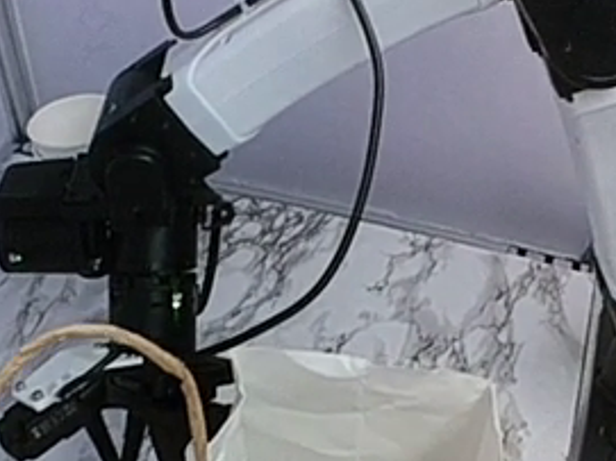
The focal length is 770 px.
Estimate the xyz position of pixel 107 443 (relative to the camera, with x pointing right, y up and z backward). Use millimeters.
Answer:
(-140, -147, -508)

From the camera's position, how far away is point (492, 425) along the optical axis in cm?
29.2

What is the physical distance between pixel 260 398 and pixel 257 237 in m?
0.449

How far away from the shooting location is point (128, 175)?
0.400 m

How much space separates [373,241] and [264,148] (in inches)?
7.49

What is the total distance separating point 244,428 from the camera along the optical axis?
1.150 feet

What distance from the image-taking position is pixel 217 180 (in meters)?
0.874

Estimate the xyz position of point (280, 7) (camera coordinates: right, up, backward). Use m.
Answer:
(-0.014, 0.109, -0.366)

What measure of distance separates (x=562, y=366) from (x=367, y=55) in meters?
0.382

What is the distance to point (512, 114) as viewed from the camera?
0.747 meters

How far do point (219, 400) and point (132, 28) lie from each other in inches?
20.54

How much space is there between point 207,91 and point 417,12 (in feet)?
0.366

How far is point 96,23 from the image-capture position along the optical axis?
852mm

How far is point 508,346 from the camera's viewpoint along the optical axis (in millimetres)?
657

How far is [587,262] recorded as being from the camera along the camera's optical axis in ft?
2.606

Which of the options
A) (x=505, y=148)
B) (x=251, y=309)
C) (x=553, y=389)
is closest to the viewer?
(x=553, y=389)

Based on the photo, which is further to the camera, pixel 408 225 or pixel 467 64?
pixel 408 225

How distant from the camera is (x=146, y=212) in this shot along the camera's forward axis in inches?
16.53

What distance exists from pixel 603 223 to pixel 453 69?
0.326m

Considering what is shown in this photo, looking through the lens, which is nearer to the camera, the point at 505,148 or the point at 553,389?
the point at 553,389

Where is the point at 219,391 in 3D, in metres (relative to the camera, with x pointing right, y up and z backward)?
(-0.056, -0.101, -0.473)

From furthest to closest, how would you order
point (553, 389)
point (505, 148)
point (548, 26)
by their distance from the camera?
1. point (505, 148)
2. point (553, 389)
3. point (548, 26)

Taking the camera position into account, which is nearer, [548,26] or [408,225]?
[548,26]
